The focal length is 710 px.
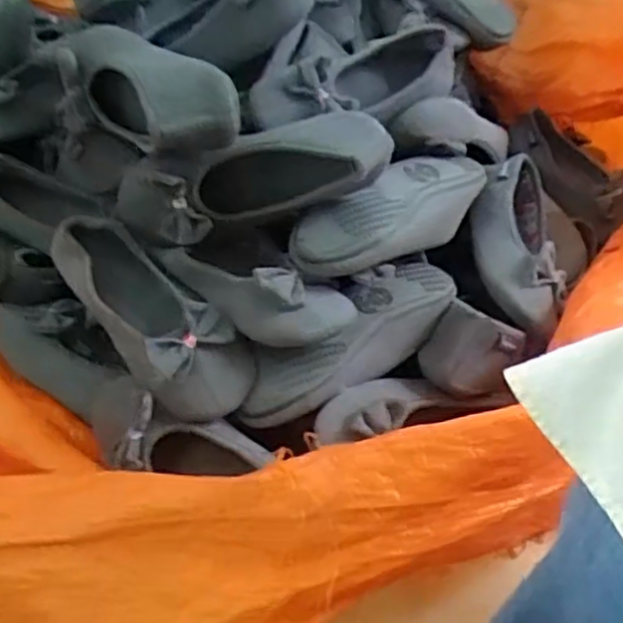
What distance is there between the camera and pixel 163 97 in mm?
554

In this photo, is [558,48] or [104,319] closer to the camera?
[104,319]

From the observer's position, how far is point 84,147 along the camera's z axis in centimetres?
72.0

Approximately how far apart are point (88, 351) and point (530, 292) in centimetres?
46.2

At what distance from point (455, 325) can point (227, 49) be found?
39.6 cm

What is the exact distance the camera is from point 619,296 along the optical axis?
647 millimetres

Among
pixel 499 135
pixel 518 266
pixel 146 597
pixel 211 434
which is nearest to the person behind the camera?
pixel 146 597

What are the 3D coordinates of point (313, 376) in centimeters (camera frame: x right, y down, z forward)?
(0.2, 5.7, 62.7)

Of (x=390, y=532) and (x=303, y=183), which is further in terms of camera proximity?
(x=303, y=183)

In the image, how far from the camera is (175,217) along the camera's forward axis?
2.086 ft

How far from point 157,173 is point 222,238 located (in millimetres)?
104

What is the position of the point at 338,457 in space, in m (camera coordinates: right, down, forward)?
(0.018, 0.095, 0.466)

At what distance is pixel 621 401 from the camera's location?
27.3 cm

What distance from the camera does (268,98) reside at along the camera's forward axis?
69.1 cm

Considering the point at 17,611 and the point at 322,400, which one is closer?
the point at 17,611

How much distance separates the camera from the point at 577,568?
0.323 metres

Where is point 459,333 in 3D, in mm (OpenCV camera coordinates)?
(131, 20, 633)

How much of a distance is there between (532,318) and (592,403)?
409 mm

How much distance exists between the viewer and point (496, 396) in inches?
25.77

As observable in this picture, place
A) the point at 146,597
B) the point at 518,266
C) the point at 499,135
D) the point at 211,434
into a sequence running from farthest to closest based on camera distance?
1. the point at 499,135
2. the point at 518,266
3. the point at 211,434
4. the point at 146,597

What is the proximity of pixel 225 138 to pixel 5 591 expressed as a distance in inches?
14.85

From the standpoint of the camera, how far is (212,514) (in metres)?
0.446

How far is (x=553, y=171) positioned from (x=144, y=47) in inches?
21.41
